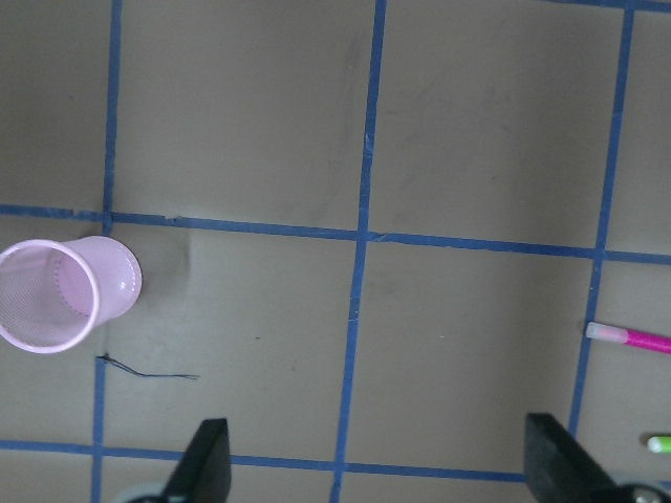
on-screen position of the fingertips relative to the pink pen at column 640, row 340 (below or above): below
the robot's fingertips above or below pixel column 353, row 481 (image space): above
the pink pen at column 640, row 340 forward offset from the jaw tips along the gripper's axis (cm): 32
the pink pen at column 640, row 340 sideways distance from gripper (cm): right by 29
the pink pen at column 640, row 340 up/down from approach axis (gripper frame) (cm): down by 7
